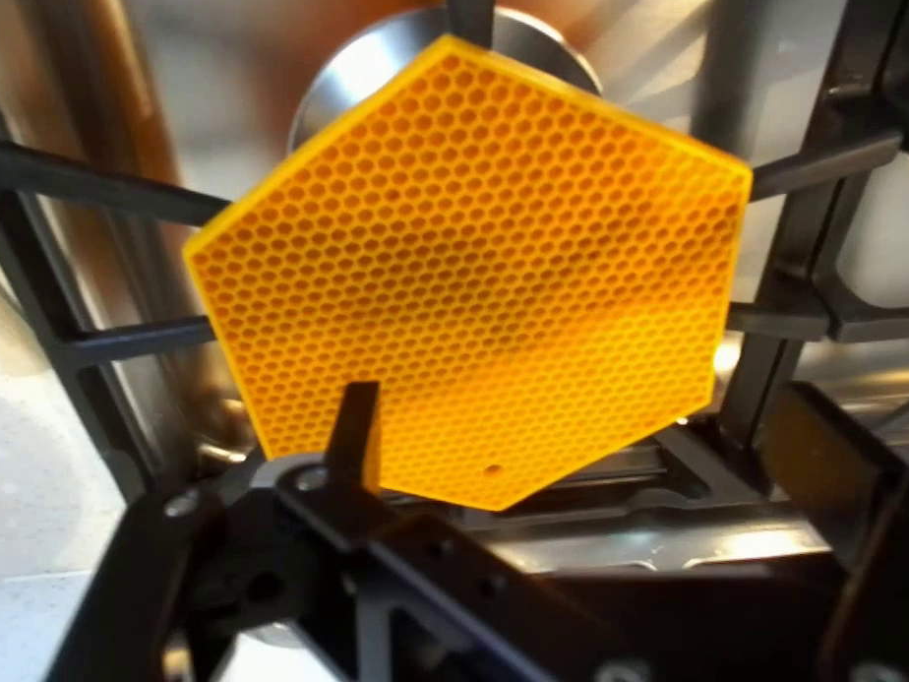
Could you tell me whether the orange coaster at (x=475, y=257) would fit into a gap 30 centimeters wide? Write 1 for yes and 0 for no.
Answer: 1
